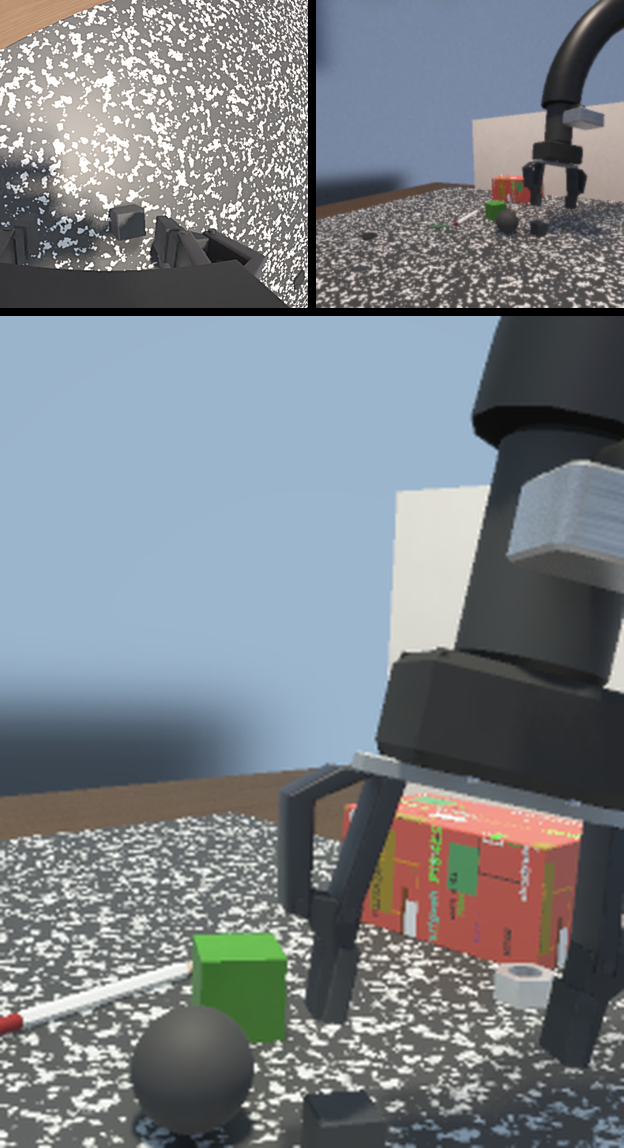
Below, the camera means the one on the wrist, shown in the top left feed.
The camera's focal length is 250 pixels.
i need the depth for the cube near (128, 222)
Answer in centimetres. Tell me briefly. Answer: The cube near (128, 222) sits about 17.6 cm away.
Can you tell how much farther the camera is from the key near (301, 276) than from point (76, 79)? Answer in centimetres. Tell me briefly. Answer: Roughly 13.0 cm.
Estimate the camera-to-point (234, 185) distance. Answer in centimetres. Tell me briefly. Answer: Close to 24.6 cm.
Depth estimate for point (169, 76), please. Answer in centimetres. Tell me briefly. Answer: The camera is 21.8 cm from point (169, 76).
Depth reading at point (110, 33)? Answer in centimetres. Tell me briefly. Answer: The camera is 19.5 cm from point (110, 33).
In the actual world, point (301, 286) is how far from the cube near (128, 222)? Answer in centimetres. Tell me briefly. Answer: Approximately 35.0 cm.
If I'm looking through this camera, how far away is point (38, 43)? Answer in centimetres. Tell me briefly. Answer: Estimated at 16.9 cm.
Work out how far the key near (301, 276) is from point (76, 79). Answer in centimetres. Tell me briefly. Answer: About 41.4 cm, straight-line.
